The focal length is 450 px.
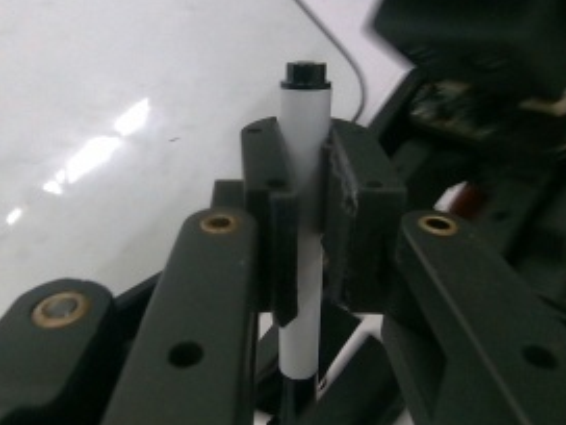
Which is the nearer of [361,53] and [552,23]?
[552,23]

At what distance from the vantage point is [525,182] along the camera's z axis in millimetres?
117

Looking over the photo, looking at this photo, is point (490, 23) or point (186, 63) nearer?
point (490, 23)

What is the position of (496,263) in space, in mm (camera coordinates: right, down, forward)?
(33, 8, 71)

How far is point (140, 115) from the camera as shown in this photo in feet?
0.699

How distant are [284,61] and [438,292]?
231 millimetres

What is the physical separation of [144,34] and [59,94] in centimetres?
5.7

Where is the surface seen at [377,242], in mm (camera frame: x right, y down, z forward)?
(18, 6, 85)

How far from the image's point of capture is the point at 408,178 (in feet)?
0.438

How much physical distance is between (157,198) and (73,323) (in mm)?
150

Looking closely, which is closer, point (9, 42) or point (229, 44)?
point (9, 42)

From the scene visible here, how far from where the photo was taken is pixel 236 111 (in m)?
0.243

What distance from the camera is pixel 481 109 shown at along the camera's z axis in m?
0.130

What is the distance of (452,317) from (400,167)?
3.23 inches

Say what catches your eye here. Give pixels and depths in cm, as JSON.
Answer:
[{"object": "marker", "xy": [304, 146], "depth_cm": 10.2}]

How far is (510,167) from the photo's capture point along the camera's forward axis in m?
0.123

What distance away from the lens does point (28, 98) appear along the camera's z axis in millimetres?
187

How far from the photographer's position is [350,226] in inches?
3.33
